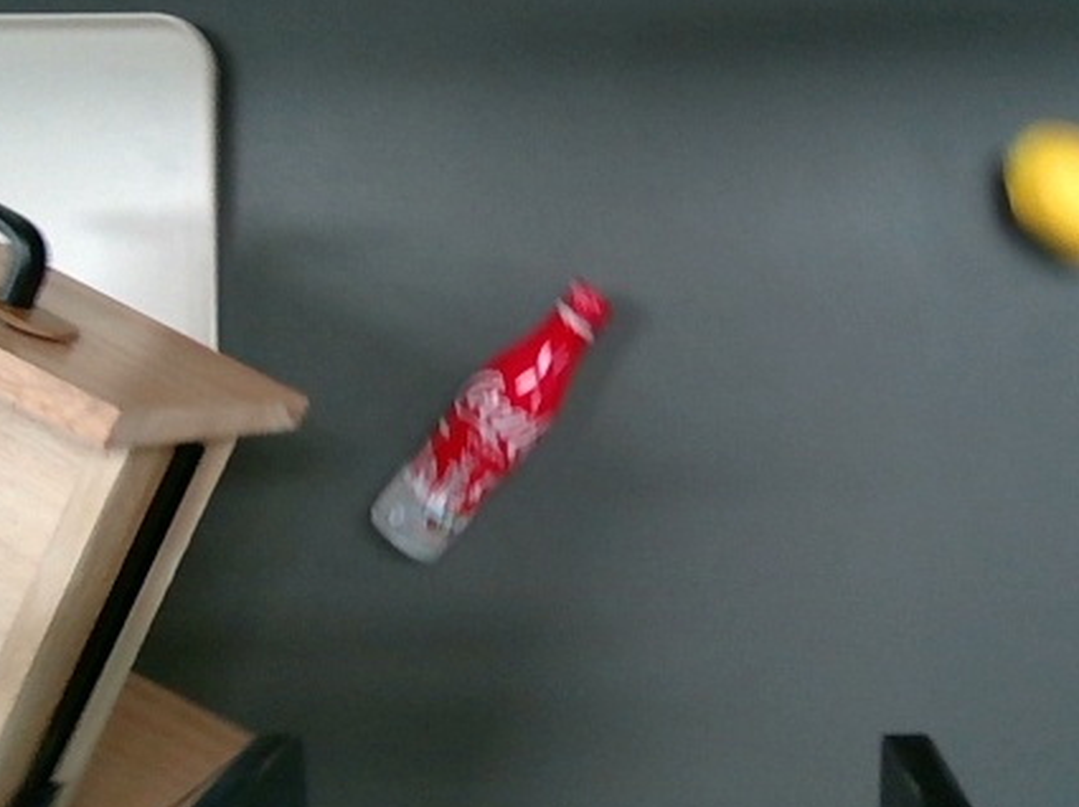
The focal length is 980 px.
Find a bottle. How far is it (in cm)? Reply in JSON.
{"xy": [498, 417], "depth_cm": 57.0}
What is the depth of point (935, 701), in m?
0.618
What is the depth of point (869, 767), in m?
0.625
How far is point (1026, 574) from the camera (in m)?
0.606
